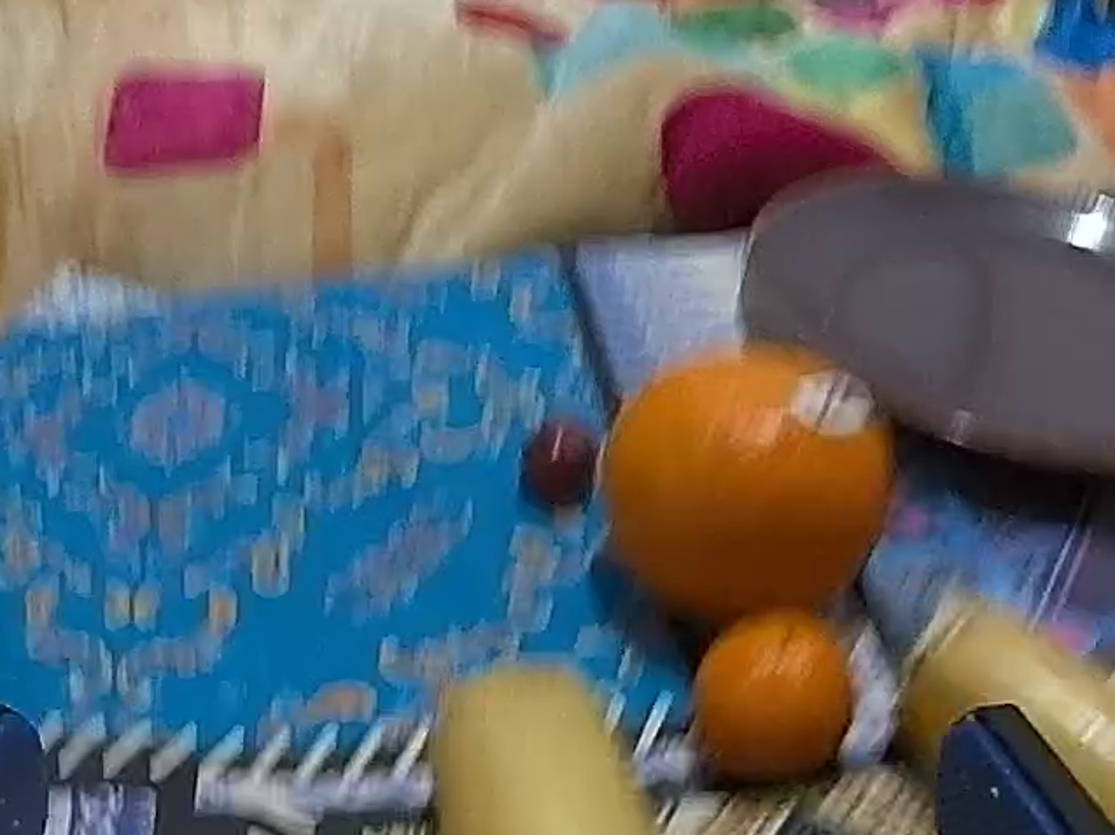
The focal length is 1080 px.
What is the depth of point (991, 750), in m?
0.096
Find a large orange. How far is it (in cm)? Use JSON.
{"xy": [744, 468], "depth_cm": 21.6}
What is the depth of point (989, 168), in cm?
61.2
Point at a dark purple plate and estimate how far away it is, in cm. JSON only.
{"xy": [1016, 326], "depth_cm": 33.4}
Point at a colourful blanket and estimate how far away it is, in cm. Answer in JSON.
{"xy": [189, 81], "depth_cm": 59.5}
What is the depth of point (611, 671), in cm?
23.1
